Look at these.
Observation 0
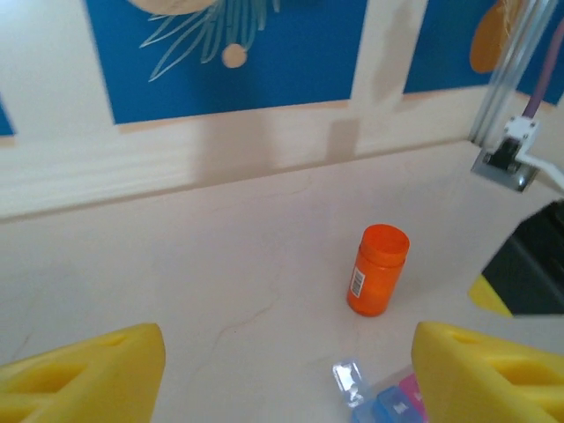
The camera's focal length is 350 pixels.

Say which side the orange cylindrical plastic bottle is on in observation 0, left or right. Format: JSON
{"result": "right"}
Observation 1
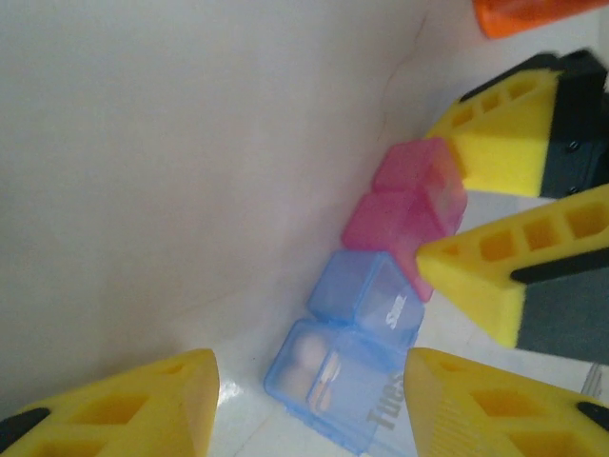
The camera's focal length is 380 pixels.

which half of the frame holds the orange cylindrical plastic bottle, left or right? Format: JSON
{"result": "right"}
